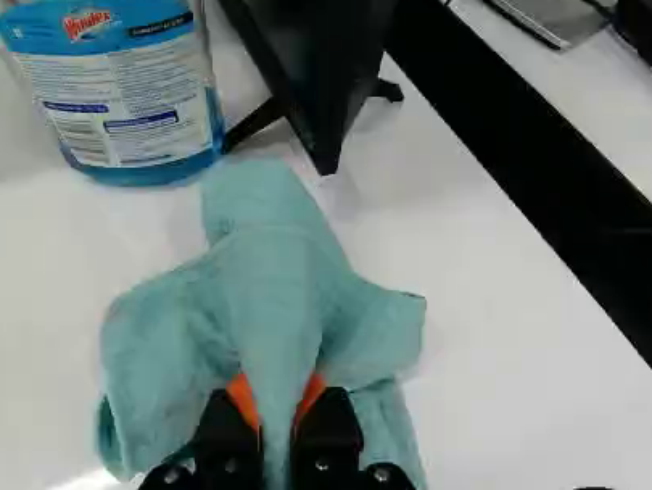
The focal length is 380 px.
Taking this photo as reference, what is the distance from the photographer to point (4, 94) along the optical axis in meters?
0.312

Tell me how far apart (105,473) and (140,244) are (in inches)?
5.57

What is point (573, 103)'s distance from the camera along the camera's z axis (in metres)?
0.357

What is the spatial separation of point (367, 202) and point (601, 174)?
17.9 centimetres

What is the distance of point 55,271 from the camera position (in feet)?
0.756

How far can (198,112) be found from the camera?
247 mm

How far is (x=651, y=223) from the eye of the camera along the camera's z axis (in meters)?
0.302

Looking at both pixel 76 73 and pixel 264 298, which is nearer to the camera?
pixel 264 298

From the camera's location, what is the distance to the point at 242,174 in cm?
19.0

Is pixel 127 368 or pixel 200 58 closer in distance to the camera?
pixel 127 368

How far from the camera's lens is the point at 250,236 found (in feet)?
0.571

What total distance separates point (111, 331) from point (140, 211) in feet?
0.334

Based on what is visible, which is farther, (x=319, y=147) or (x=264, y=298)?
(x=319, y=147)

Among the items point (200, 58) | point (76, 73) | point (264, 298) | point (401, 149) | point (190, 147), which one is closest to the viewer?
point (264, 298)

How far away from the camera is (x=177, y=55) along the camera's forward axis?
0.215 metres

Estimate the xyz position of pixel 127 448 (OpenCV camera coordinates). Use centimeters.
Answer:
(-9.2, 9.4, 15.7)

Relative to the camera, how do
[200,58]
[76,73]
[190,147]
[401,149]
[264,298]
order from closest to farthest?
[264,298], [76,73], [200,58], [190,147], [401,149]

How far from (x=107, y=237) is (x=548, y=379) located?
0.289 meters

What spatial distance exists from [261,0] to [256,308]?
19.2 cm

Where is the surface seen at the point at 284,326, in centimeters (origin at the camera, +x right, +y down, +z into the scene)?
(-1.7, 3.2, 15.0)

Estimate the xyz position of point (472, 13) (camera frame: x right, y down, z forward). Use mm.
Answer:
(132, -209, 412)

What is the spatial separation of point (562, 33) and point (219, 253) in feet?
1.247

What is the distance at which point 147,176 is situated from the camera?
0.865 ft
